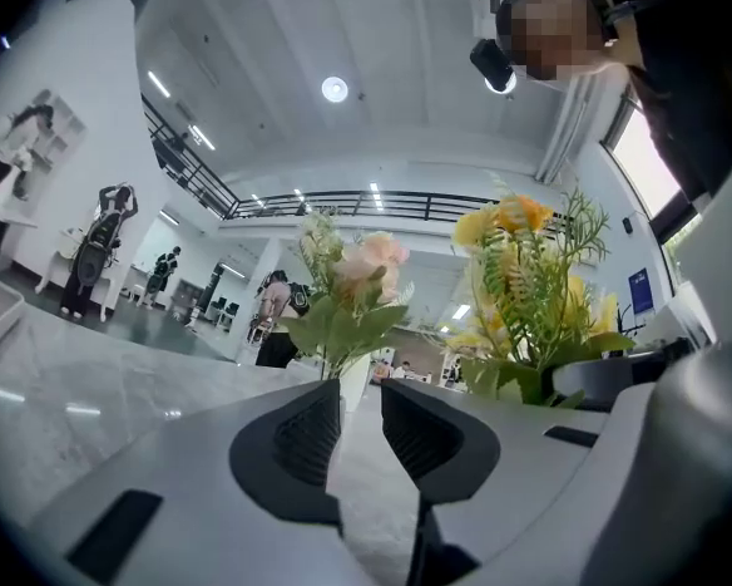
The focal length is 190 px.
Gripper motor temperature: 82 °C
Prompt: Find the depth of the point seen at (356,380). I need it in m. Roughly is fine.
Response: 0.5 metres

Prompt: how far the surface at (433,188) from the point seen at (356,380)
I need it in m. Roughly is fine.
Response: 4.2 metres

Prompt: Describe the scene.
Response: A gripper with two dark jaws is over a pale, shiny tabletop, with pink and yellow flowers just beyond it. Behind is a bright, high-ceilinged room with a railed upper level and several people. A person with a blurred face leans in at the top right.

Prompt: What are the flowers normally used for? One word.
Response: Decoration

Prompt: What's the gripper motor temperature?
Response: The gripper motor is at 82 °C.

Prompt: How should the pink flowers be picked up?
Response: Grip them gently low on the stems so the petals and leaves aren't crushed.

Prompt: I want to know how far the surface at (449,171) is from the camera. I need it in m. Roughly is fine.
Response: 3.3 metres

